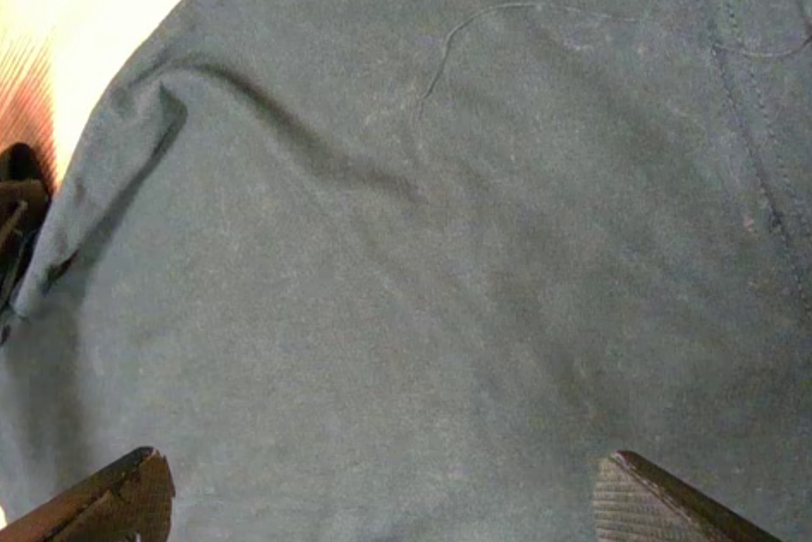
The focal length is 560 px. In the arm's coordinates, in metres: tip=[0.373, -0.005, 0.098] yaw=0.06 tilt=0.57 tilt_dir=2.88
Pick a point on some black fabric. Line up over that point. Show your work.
Black fabric: pixel (437, 262)
Spot straight below the gripper: (554, 309)
Offset right in the picture ≈ -0.043 m
Offset up in the picture ≈ 0.011 m
Picture right, in the arm's axes = (cos(yaw), sin(yaw)) = (cos(0.06), sin(0.06)) = (0.998, 0.060)
Picture up, in the arm's axes = (-sin(yaw), cos(yaw)) = (-0.060, 0.998)
Move = offset right × picture right + offset up × picture up = -0.043 × (0.998, 0.060) + 0.011 × (-0.060, 0.998) = (-0.044, 0.008) m
Goal = tip + move = (0.373, -0.005) + (-0.044, 0.008) = (0.329, 0.003) m
Length of the move = √((-0.044)² + 0.008²) = 0.045 m
Lined up before the move (within 0.02 m)? 0.045 ≥ 0.02, so no
